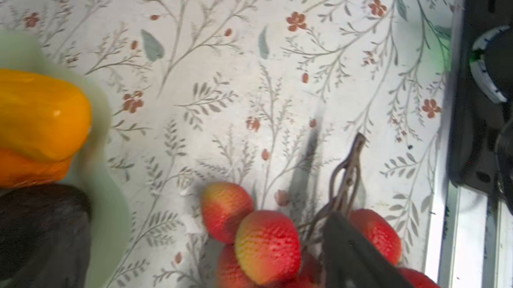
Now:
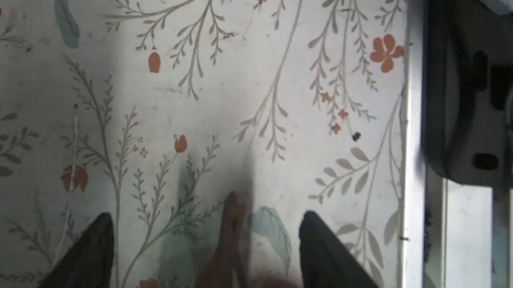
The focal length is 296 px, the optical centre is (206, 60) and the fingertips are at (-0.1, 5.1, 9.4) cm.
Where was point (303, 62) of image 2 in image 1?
[385, 100]
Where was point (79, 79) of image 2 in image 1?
[264, 74]
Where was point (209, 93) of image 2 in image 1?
[331, 101]
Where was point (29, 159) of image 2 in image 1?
[231, 107]
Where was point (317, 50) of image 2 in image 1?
[393, 96]
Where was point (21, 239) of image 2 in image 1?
[217, 147]
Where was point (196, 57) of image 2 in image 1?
[328, 81]
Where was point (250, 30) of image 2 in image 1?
[358, 76]
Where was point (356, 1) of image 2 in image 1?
[417, 78]
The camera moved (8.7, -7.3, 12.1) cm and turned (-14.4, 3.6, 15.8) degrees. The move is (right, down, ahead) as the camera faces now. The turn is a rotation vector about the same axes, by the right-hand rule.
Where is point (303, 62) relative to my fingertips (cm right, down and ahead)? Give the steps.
Same point in image 1: (385, 100)
Lens distortion: small
Without the rotation = (385, 100) rotated by (14.4, -3.6, -15.8) degrees = (357, -21)
Shift in y = -21 - 62 = -83 px
Pixels from centre = -21 - 60 = -81 px
Depth = (focal length * move down - pixels from centre * move ahead) / shift = (296 * (-7.3) - (-81) * 12.1) / (-83) = (-2160.8 - (-980.1)) / (-83) = -1180.7 / (-83) = 14.2 cm
Right of the camera = (x - centre x) * depth / focal length = (303 - 206) * 14.2 / 296 = 4.7 cm
Down from the camera = (y - centre y) * depth / focal length = (62 - 60) * 14.2 / 296 = 0.1 cm
Offset = (right, down, depth) - fingertips = (4.7, 0.1, 14.2) - (-0.1, 5.1, 9.4) = (4.8, -5.0, 4.8) cm
If I closed now, would that point be between the fingertips? no
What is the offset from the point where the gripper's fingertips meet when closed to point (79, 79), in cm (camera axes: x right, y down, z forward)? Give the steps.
Same point in image 1: (264, 74)
Lens distortion: small
Without the rotation = (264, 74) rotated by (14.4, -3.6, -15.8) degrees = (238, -14)
Shift in x = 238 - 79 = 159 px
Pixels from centre = 238 - 206 = 32 px
Depth = (focal length * move right - pixels from centre * move ahead) / shift = (296 * 8.7 - 32 * 12.1) / 159 = (2575.2 - 387.2) / 159 = 2188 / 159 = 13.8 cm
Right of the camera = (x - centre x) * depth / focal length = (79 - 206) * 13.8 / 296 = -5.9 cm
Down from the camera = (y - centre y) * depth / focal length = (79 - 60) * 13.8 / 296 = 0.9 cm
Offset = (right, down, depth) - fingertips = (-5.9, 0.9, 13.8) - (-0.1, 5.1, 9.4) = (-5.8, -4.2, 4.4) cm
If I closed now, would that point be between the fingertips? no
